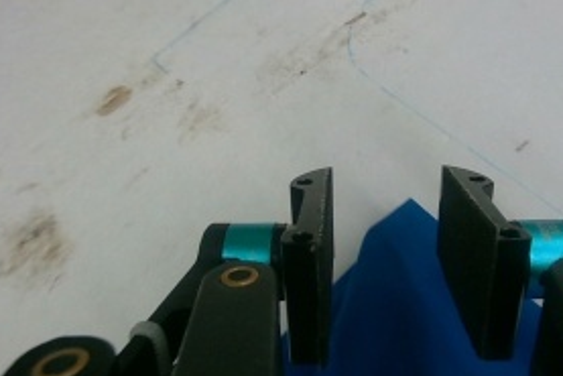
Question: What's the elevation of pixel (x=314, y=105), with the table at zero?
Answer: 0.0 cm

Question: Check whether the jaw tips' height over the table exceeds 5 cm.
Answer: no

